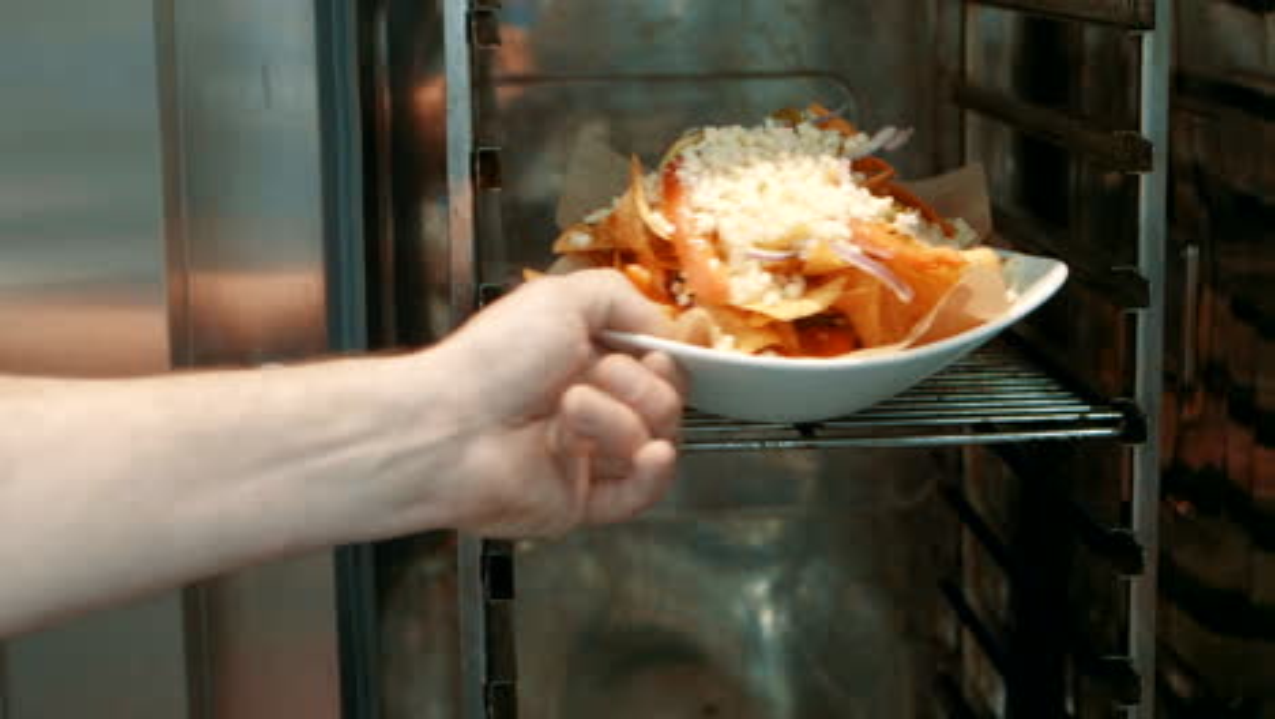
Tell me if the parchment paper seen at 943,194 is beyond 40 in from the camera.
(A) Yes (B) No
A
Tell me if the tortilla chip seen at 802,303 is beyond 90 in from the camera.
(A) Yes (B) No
B
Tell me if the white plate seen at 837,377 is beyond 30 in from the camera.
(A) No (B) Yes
B
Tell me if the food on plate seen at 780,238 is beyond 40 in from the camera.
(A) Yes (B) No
A
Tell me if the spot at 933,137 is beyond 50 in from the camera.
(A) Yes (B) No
A
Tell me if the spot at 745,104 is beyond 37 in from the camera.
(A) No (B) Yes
B
